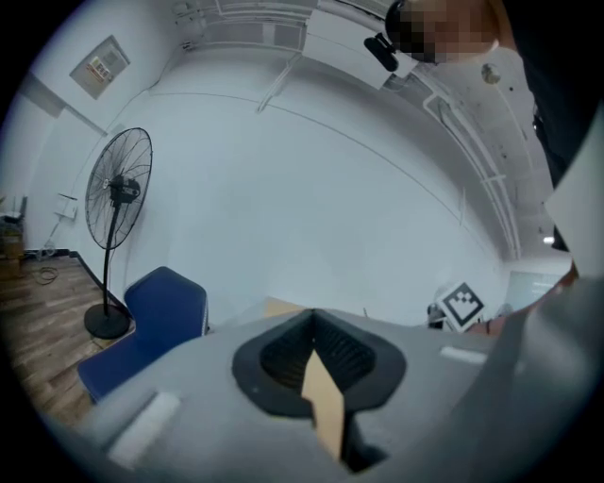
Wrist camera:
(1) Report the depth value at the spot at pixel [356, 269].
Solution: 1.030 metres
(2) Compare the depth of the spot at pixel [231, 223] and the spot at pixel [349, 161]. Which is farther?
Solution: The spot at pixel [349, 161]
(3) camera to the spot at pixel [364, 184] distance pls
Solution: 1.081 metres
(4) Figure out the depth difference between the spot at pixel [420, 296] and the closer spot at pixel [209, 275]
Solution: 0.351 metres
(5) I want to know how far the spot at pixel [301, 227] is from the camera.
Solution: 0.961 metres
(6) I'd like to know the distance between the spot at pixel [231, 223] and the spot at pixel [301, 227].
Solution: 0.469 metres
